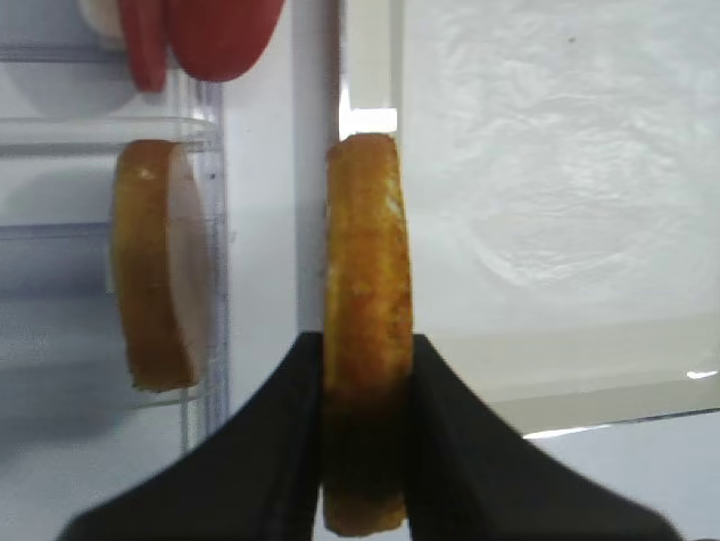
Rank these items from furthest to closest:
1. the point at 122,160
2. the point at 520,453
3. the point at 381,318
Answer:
the point at 122,160, the point at 381,318, the point at 520,453

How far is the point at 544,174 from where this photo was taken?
0.300 meters

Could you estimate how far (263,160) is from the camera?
27.3 cm

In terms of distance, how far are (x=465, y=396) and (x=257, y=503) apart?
41mm

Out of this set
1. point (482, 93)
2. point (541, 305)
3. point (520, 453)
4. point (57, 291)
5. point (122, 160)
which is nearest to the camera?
point (520, 453)

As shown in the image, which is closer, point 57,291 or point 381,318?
point 381,318

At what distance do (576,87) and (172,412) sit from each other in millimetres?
268

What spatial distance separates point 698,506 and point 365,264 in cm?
36.0

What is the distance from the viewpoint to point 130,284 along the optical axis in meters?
0.175

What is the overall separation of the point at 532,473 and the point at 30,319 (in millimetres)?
260

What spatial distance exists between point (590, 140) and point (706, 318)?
0.131m

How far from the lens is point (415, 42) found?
0.907ft

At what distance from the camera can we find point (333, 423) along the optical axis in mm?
101

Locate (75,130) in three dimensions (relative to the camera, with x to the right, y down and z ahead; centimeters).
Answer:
(-13.0, -6.4, 25.5)

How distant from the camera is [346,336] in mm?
99

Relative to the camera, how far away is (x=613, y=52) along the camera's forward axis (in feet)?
0.974

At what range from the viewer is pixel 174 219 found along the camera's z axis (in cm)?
18.7

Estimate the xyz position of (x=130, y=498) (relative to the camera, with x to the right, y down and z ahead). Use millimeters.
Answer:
(-25, 25, 62)

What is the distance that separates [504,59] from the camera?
11.27 inches

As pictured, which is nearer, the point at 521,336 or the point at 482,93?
the point at 482,93

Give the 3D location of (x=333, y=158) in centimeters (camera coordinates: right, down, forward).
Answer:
(-0.6, -2.4, 12.0)

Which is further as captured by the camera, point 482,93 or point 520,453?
point 482,93

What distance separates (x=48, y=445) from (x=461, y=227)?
0.229 meters
